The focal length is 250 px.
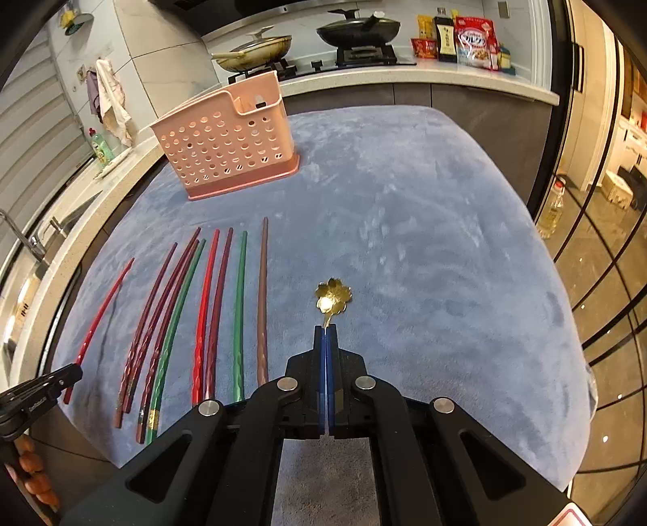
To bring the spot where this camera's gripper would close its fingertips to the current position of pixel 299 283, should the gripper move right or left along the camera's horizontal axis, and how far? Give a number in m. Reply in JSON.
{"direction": "left", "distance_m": 0.023}

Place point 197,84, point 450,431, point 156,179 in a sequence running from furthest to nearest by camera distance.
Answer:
1. point 197,84
2. point 156,179
3. point 450,431

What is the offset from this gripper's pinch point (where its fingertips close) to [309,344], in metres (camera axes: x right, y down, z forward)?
(-0.012, 0.017, 0.052)

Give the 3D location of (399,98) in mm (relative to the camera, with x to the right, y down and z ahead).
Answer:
(225, -529, 605)

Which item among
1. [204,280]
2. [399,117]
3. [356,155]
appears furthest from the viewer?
[399,117]

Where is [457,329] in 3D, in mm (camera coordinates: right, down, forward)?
(98, 42, 164)

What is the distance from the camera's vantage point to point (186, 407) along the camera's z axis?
0.161 m

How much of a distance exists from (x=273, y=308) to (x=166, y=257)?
182 mm

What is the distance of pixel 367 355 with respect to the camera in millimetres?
168

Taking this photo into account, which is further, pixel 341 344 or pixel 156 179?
pixel 156 179

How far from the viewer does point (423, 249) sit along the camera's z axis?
0.212m

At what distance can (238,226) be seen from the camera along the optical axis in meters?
0.279

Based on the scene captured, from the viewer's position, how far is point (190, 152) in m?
0.283

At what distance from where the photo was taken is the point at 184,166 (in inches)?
11.88

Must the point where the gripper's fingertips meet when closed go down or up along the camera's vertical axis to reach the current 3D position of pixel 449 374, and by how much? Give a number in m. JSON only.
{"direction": "down", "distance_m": 0.034}

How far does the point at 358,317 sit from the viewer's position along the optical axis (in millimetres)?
187

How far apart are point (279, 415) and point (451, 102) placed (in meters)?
0.875

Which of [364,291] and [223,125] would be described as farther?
[223,125]

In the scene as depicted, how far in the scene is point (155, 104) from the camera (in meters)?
0.609

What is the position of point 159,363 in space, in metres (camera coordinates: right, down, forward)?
(-0.159, 0.087, 0.190)

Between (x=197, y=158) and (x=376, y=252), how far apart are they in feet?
0.897

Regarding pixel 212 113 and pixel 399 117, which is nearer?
pixel 212 113

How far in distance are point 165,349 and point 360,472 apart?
19.5cm

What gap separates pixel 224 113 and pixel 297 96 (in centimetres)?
51.2

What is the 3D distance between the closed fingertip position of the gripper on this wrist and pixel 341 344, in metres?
0.051

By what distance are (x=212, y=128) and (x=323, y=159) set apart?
164 millimetres

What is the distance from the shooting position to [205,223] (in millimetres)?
298
